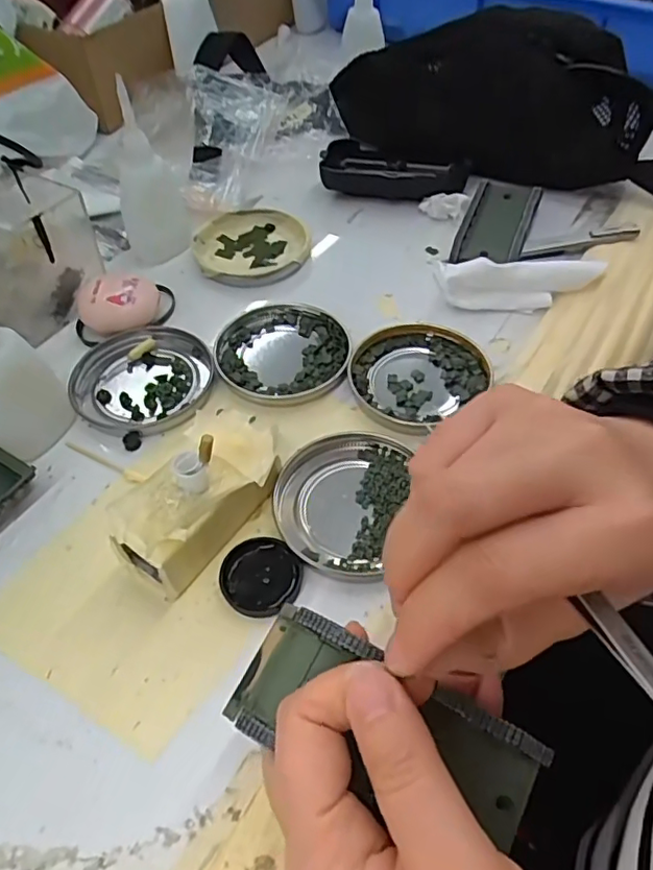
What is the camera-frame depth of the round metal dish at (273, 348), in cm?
35.8
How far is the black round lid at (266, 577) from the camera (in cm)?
26.8
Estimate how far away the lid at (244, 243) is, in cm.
42.5
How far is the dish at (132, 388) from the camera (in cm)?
34.6
